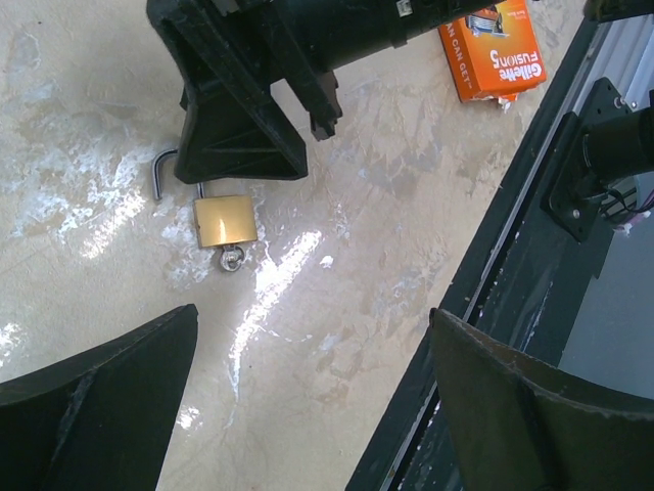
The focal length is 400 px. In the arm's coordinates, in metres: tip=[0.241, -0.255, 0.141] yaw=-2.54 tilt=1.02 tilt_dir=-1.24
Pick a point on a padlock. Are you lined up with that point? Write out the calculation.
Padlock: pixel (226, 224)
Spot straight below the gripper: (240, 306)
Offset right in the image ≈ -0.013 m
Offset up in the image ≈ 0.051 m
Image right, in the arm's axes = (cos(yaw), sin(yaw)) = (cos(-2.54), sin(-2.54)) = (-0.824, -0.566)
Image up, in the arm's axes = (-sin(yaw), cos(yaw)) = (0.566, -0.824)
Move = offset right * image right + offset up * image up = -0.013 * (-0.824, -0.566) + 0.051 * (0.566, -0.824) = (0.040, -0.035) m
Goal = tip + move = (0.241, -0.255) + (0.040, -0.035) = (0.281, -0.290) m
Distance to move = sqrt(0.040^2 + (-0.035)^2) = 0.053 m
Lined up (within 0.02 m)? 0.053 >= 0.02, so no
